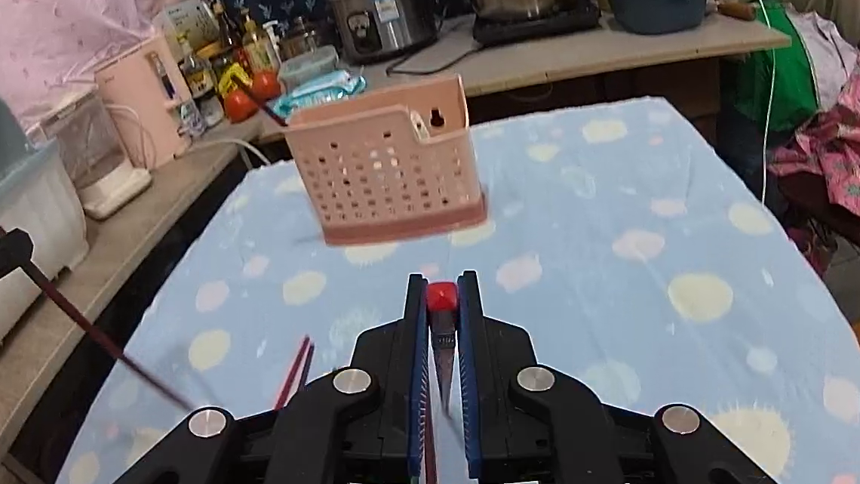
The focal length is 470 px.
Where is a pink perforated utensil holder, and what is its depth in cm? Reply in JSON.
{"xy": [384, 161], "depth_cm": 46.1}
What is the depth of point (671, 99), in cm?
88.1
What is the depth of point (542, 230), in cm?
44.7
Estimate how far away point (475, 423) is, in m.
0.067
